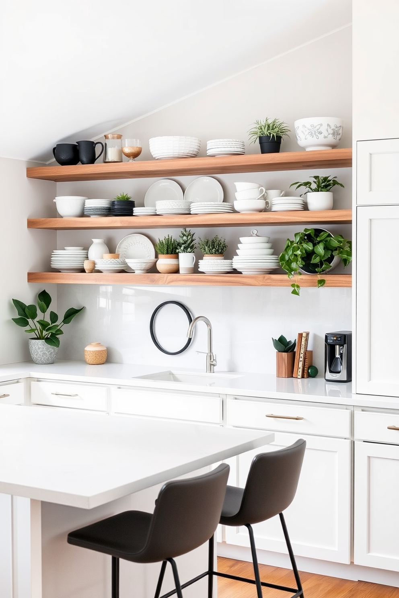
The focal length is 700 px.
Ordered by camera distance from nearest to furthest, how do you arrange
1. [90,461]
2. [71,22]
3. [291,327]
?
[90,461], [71,22], [291,327]

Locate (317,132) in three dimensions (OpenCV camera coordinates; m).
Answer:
(0.63, -0.89, 3.70)

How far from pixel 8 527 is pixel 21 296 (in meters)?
2.83

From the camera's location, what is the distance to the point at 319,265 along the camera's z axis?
12.3ft

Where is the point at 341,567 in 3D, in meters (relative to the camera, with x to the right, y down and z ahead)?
(0.71, 1.34, 3.48)

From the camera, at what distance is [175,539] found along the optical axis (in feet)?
6.09

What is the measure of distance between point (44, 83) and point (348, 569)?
2983 mm

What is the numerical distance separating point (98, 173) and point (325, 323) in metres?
1.68

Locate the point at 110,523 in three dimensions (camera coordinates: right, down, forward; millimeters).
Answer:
(-267, 673, 2090)

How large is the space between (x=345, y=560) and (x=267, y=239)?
173 cm

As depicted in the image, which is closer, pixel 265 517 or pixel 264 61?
pixel 265 517

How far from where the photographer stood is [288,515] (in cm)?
348

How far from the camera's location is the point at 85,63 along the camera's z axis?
3.68 m

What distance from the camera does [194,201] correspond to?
4262mm

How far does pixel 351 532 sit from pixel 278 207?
1.71 metres

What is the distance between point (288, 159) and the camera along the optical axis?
12.4 feet

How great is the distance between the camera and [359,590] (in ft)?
11.0

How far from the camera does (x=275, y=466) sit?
7.20 feet

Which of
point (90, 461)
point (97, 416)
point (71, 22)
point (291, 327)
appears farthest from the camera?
point (291, 327)

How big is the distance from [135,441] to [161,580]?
442 millimetres

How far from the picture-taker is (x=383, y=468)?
3238 millimetres

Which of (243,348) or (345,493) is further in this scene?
(243,348)

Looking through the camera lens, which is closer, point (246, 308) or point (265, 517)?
point (265, 517)
